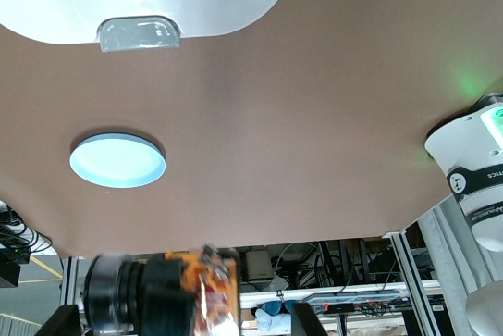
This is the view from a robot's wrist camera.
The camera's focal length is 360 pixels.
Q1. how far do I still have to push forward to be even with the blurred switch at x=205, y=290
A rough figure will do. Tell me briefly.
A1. Around 10 cm to go.

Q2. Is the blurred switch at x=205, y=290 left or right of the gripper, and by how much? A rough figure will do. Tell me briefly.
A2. 1 cm right, approximately.

